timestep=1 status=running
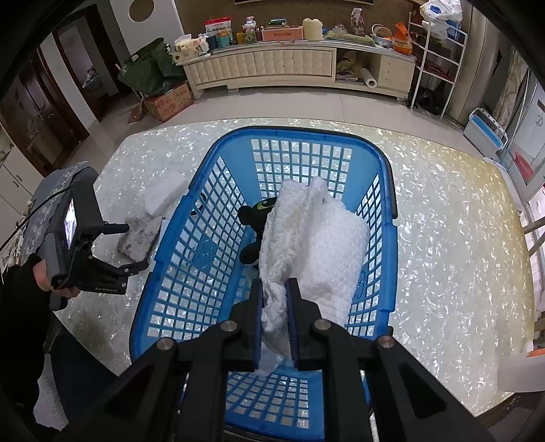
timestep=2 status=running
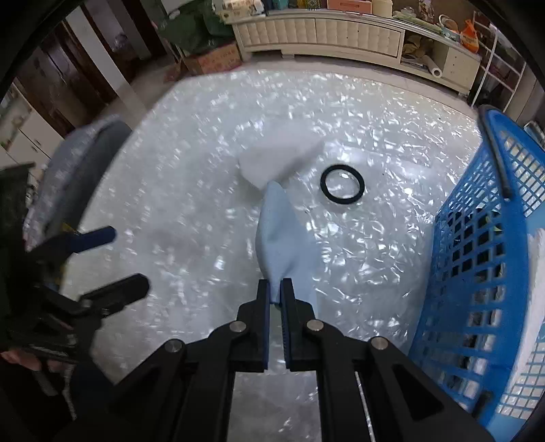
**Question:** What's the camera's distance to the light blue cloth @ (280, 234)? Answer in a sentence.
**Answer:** I'd estimate 5.5 inches.

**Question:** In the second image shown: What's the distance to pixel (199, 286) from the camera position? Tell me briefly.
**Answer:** Roughly 7.5 inches.

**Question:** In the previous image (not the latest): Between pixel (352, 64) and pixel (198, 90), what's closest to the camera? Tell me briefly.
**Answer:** Pixel (352, 64), I think.

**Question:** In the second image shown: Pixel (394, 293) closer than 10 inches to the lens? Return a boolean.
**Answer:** True

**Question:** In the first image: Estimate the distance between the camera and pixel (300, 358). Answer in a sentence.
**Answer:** The depth is 2.5 inches.

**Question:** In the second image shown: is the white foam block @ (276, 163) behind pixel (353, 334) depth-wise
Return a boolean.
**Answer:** True

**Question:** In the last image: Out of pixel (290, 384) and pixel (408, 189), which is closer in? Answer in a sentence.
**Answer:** It looks like pixel (290, 384) is nearer.

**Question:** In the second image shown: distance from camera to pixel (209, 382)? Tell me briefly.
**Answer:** Looks like 1.8 inches.

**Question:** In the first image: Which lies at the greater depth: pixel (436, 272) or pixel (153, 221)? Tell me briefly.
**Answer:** Probably pixel (153, 221).

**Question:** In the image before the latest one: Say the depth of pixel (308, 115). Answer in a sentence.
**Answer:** The camera is 43.4 inches from pixel (308, 115).

